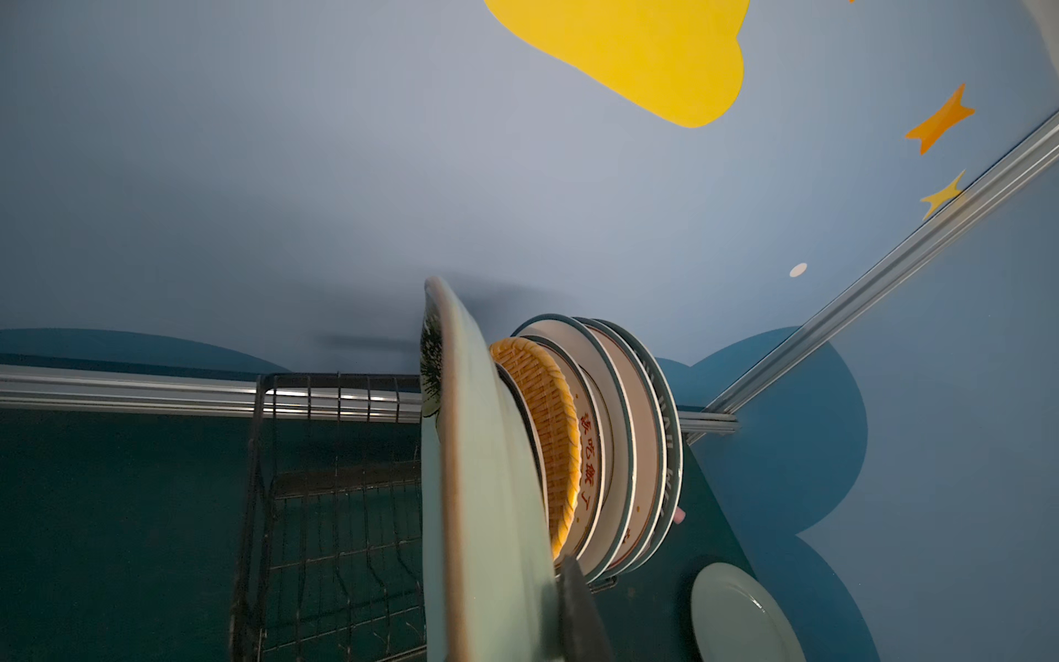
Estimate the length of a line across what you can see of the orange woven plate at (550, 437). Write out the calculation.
Real size ~ 12.9 cm
Opposite edges: (519, 337), (574, 513)
Apparent size = sqrt((574 - 519)**2 + (513 - 337)**2) = 184 px
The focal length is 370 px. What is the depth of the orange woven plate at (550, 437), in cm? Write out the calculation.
Distance from the camera = focal length * real size / apparent size = 370 * 12.9 / 184 = 25.9 cm
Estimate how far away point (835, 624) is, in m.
0.639
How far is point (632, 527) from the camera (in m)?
0.245
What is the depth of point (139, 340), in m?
0.407
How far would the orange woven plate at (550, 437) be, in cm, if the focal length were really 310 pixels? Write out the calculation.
Distance from the camera = focal length * real size / apparent size = 310 * 12.9 / 184 = 21.7 cm
